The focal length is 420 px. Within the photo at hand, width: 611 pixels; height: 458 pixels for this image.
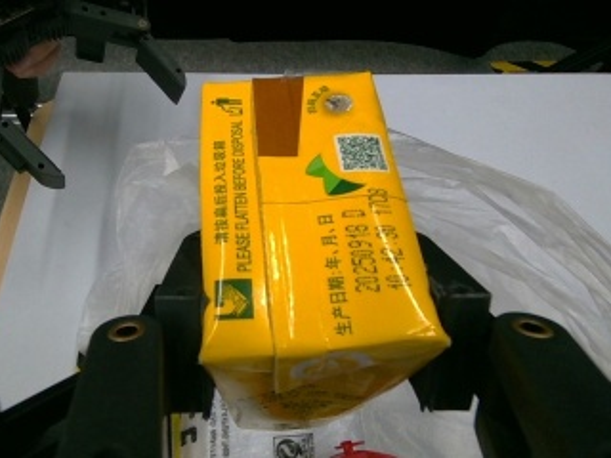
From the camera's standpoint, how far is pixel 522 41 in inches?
48.95

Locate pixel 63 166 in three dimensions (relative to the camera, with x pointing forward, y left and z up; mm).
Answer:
(293, 180, 46)

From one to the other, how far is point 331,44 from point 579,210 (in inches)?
41.00

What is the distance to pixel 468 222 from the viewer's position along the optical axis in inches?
7.97

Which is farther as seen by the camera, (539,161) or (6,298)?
(539,161)

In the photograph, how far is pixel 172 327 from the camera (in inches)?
2.72

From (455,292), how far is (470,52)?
4.412 ft

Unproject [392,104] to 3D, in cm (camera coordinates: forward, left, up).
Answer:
(35.6, -7.2, 10.5)

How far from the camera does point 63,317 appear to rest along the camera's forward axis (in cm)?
24.2

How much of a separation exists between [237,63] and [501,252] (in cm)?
109.9

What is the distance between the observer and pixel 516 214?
0.589ft

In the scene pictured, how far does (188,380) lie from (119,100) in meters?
0.318

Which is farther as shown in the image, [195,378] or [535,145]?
[535,145]

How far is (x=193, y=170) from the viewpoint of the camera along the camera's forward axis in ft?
0.648

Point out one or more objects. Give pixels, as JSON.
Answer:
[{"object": "carton", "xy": [312, 237]}]

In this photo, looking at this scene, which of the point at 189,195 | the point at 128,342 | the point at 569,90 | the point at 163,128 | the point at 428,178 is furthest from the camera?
the point at 569,90

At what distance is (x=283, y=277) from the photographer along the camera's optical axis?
7.1cm

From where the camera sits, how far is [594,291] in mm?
164
